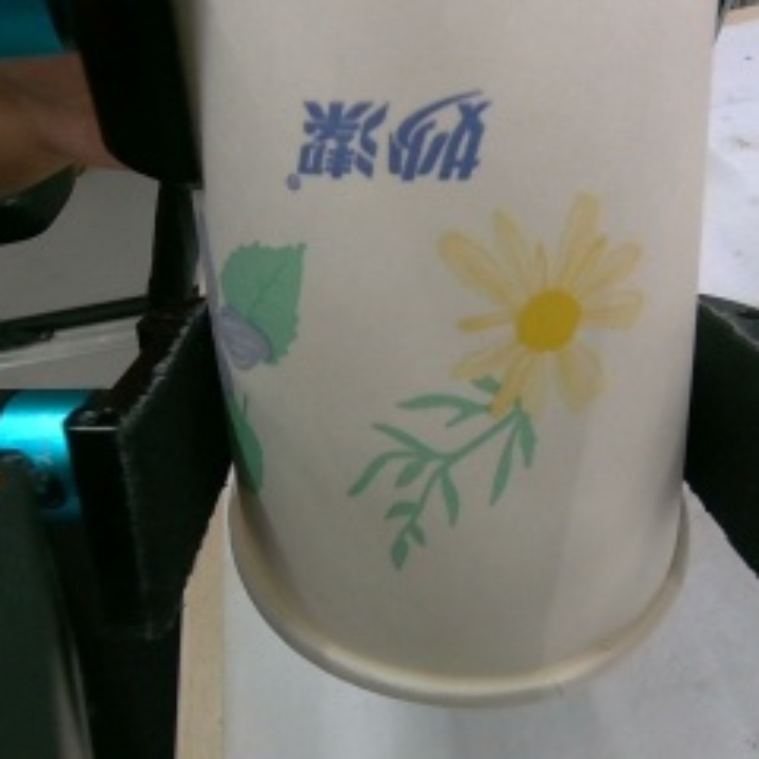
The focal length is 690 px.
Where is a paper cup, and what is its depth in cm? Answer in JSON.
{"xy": [453, 140], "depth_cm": 6.5}
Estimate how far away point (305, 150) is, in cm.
6.9
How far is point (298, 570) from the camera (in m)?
0.090
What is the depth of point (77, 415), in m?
0.076
